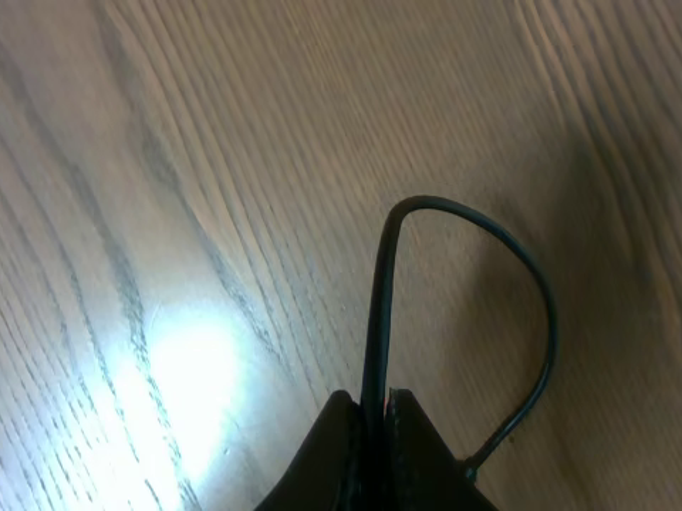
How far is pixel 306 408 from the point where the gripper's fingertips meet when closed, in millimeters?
142

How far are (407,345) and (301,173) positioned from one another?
10.1cm

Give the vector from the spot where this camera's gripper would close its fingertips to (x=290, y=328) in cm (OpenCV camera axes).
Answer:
(-3.0, 0.2, 13.6)

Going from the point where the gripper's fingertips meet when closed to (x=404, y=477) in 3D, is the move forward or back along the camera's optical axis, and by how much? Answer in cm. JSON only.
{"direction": "back", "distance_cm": 3.3}

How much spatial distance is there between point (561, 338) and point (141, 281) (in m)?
0.21

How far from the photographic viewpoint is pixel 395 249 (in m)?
0.23

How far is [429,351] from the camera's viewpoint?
228mm

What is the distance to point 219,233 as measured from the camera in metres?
0.23

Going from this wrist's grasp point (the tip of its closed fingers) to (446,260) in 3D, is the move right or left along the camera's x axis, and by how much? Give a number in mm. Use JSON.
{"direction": "right", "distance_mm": 48}

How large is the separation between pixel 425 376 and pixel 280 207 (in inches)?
4.37

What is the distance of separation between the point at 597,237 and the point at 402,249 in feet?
0.33

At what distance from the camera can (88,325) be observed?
235mm

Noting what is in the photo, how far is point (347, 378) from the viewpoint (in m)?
0.23

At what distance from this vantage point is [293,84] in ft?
0.77

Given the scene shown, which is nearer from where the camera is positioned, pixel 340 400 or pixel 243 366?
pixel 340 400

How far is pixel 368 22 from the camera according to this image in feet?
0.77

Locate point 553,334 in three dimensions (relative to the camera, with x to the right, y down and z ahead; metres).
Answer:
(0.107, 0.040, 0.226)

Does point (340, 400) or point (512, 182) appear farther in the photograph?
point (512, 182)

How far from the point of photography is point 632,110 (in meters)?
0.23

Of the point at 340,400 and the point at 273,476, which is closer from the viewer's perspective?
the point at 340,400

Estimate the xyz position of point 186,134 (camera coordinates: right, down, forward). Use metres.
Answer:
(-0.077, -0.061, 0.237)

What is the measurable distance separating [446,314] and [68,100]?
0.22 metres

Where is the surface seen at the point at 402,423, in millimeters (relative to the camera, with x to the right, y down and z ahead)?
(11, 29, 78)

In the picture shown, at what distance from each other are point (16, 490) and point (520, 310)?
0.26 m

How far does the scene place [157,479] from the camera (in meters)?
0.23
